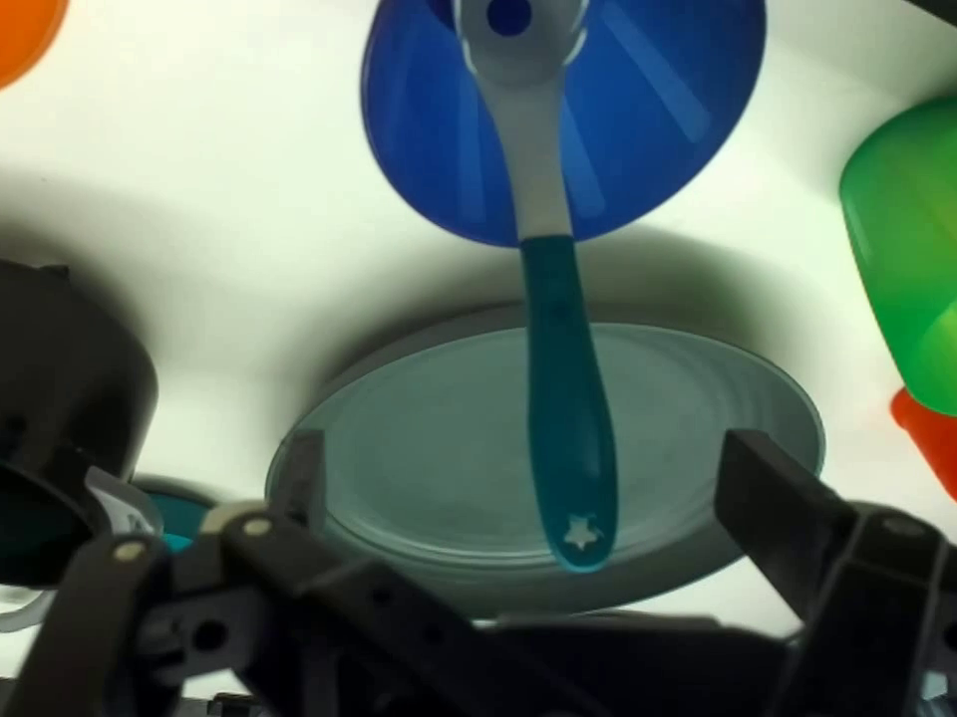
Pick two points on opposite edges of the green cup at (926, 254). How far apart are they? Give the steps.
True span ≈ 9.4 cm
Endpoints: (926, 104), (926, 406)
Apparent span = 406 − 104 = 302 px
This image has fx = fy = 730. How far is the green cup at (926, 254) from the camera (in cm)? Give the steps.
Distance from the camera = focal length × true span ÷ apparent span = 730 × 9.4 ÷ 302 = 22.7 cm
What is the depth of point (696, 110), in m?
0.162
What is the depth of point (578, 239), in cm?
17.6
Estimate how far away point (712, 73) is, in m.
0.156
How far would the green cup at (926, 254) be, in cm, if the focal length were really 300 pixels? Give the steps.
Distance from the camera = focal length × true span ÷ apparent span = 300 × 9.4 ÷ 302 = 9.3 cm
